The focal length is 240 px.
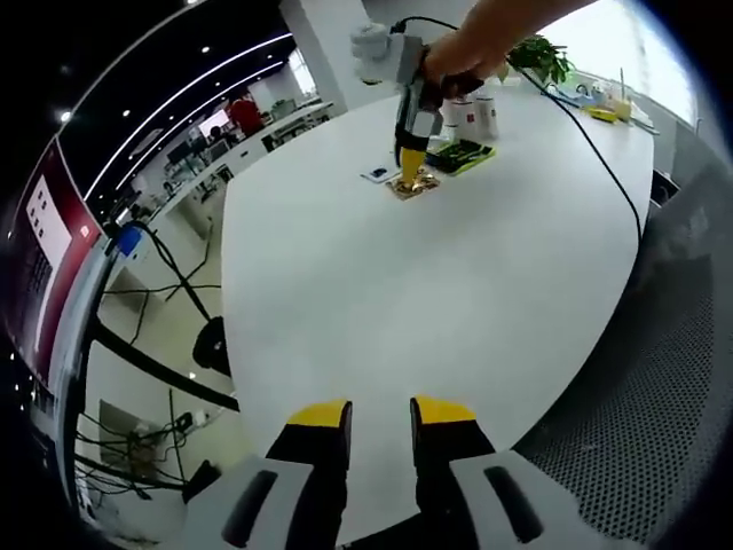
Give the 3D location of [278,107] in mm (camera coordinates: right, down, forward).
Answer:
(-1735, -3208, 3100)

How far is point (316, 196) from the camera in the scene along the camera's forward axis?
384mm

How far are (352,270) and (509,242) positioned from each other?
0.161 m

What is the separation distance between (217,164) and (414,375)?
9.249ft

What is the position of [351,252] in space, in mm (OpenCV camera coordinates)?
(-29, -41, 265)

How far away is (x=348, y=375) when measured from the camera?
0.179 meters

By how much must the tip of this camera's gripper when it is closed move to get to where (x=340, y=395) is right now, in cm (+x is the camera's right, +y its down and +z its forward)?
(-2.5, 3.0, 4.6)

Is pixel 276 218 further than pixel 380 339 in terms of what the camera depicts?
Yes

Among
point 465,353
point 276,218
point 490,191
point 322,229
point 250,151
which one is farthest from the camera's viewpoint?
point 250,151

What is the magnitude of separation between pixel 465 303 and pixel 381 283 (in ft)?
0.258

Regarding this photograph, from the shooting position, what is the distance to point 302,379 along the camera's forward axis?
7.38 inches

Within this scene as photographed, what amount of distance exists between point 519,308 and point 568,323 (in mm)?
45

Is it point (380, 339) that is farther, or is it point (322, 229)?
point (322, 229)

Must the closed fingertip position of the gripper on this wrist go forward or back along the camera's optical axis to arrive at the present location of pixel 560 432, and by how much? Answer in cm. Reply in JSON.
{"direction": "back", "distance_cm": 2.0}

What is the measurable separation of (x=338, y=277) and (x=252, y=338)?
11.5 centimetres

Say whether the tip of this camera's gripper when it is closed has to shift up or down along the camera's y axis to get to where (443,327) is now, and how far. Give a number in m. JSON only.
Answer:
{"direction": "up", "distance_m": 0.022}

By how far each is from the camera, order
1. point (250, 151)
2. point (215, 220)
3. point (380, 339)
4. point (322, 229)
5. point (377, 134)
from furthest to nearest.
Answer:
point (215, 220) → point (250, 151) → point (377, 134) → point (322, 229) → point (380, 339)

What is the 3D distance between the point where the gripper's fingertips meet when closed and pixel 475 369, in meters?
0.077

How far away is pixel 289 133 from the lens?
125.82 inches

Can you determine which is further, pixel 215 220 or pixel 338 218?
pixel 215 220

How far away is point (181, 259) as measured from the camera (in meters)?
1.968

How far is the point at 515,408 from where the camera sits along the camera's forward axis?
0.415 feet

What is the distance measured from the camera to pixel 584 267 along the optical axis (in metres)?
0.164

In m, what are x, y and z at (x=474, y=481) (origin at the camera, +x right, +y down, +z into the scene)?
(0.027, 0.054, 0.048)

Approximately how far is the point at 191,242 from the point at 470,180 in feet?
9.186

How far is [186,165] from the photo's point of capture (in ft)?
10.236

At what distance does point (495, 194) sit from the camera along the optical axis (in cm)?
25.7
